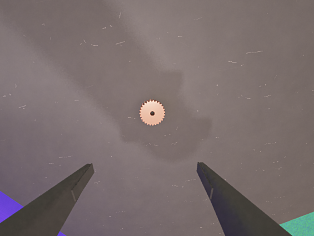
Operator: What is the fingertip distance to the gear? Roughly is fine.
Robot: 17 cm
